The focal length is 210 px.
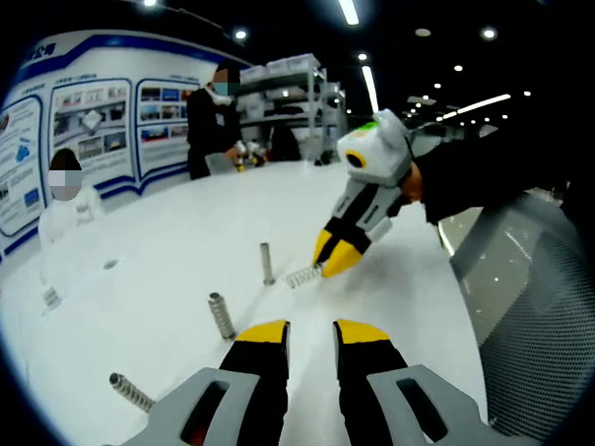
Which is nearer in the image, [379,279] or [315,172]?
[379,279]

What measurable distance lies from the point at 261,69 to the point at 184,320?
289.4cm

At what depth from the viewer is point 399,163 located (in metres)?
0.207

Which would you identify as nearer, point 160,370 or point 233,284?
point 160,370

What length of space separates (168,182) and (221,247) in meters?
2.245

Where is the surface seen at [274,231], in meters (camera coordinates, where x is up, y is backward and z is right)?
(-0.018, -0.424, -0.047)

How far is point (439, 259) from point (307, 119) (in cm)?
237.4

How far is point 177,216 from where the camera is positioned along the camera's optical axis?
548 millimetres

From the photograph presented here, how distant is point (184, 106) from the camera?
2.002 metres

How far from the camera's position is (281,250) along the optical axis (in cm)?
35.3

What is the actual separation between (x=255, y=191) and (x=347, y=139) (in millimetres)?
594

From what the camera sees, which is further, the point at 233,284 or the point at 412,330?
the point at 233,284

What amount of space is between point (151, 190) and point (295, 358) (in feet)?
7.818

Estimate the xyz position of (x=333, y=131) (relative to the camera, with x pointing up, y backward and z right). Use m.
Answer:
(1.539, -3.241, 0.591)

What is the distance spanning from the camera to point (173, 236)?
0.416m

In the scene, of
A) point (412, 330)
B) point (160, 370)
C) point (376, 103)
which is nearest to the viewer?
point (160, 370)

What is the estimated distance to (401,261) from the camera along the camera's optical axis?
0.298 meters

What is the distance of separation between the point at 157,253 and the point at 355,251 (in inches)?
14.39

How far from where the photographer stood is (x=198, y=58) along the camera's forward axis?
6.229ft

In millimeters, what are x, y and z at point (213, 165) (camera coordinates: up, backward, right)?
(386, -1307, -575)

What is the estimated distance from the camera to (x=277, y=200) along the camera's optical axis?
2.103 ft

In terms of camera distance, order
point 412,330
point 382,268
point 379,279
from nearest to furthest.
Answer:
point 412,330
point 379,279
point 382,268

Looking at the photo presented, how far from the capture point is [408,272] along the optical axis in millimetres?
271
